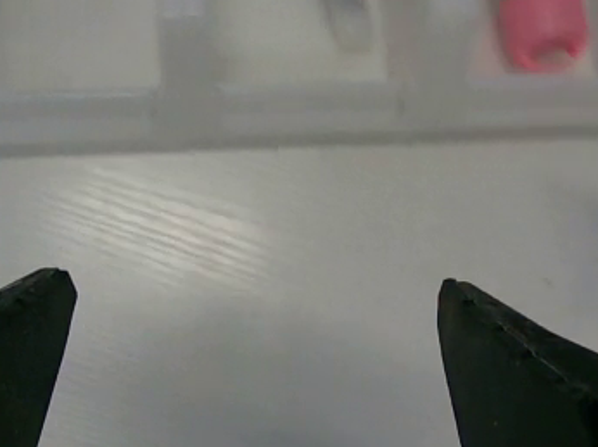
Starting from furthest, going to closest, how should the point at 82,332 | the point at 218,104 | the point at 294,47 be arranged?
the point at 294,47 > the point at 82,332 > the point at 218,104

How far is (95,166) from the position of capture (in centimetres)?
35.2

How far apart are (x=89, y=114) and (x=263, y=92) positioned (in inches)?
3.28

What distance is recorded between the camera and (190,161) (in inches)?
14.09

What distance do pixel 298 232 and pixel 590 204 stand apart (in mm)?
164

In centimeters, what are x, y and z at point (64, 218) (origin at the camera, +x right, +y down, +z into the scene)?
(-12.1, -0.3, 34.8)

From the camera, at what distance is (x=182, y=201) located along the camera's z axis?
0.355 metres

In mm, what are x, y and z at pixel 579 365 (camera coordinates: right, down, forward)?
(39, 20, 95)

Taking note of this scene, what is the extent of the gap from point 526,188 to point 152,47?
21.7 centimetres

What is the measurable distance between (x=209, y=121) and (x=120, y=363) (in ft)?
0.429

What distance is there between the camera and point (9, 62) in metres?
0.350

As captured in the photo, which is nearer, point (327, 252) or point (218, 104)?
point (218, 104)

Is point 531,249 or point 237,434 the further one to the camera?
point 531,249

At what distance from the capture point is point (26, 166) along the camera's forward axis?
1.142ft

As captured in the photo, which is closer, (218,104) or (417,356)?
(218,104)

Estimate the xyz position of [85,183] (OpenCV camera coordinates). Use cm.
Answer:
(-11.1, -2.1, 35.1)

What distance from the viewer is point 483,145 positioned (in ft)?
1.236

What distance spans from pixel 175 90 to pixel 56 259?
11.0cm

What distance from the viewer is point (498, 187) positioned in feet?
1.232

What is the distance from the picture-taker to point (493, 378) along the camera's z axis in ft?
0.367

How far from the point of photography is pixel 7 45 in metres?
0.351

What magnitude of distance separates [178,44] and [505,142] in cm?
19.0

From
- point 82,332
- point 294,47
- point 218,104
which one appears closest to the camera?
point 218,104
